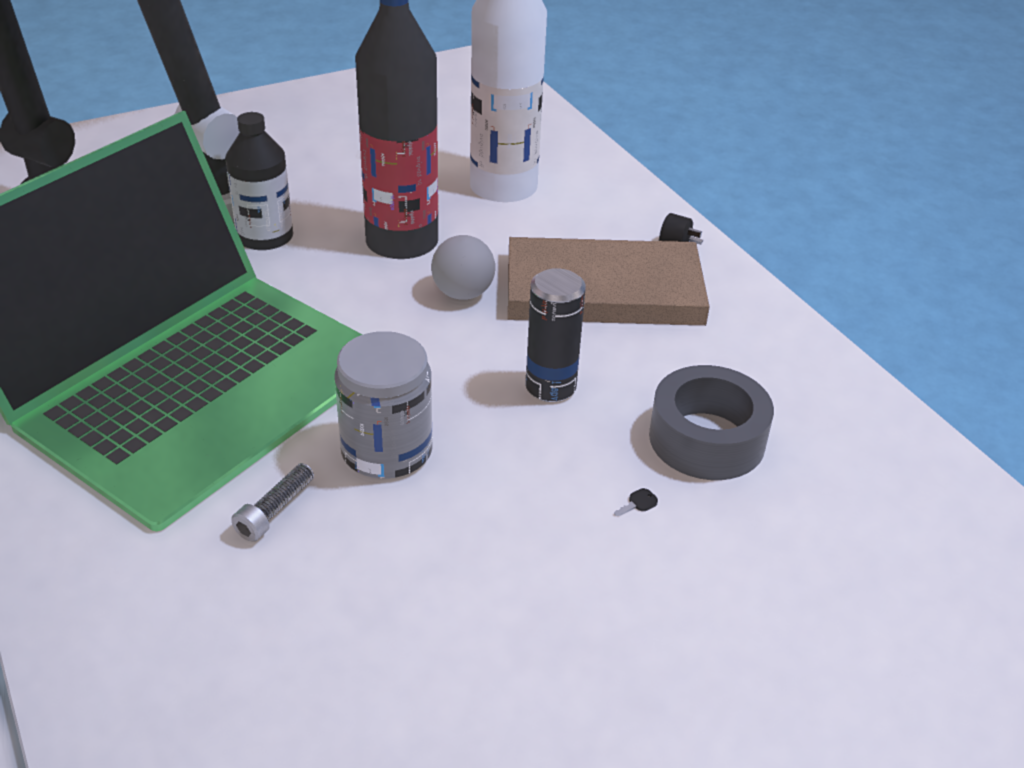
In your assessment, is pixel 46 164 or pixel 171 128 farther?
pixel 46 164

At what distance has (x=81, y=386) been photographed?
1166mm

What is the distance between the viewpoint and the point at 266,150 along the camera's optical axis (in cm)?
131.4

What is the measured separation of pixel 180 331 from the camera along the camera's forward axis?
123.9 centimetres

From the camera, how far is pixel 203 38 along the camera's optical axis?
3.486 m

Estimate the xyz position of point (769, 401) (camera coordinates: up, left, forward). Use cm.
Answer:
(-1.7, -24.9, 112.8)

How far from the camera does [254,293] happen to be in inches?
50.96

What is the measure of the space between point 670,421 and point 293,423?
364 millimetres

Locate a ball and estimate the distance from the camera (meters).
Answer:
[463, 267], 1.268 meters

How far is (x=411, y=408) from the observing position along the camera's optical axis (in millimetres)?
1047

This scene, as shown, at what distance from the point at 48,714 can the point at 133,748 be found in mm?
77

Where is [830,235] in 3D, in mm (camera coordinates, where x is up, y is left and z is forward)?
(353, -757, 2773)

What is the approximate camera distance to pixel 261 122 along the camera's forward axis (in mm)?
1301

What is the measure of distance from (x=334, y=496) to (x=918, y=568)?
20.86 inches

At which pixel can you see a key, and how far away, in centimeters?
(639, 502), 108.1 centimeters

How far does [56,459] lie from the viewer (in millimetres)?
1093

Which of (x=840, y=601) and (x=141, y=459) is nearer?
(x=840, y=601)

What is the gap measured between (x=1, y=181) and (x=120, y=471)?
1.955 feet

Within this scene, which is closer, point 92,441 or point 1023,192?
point 92,441
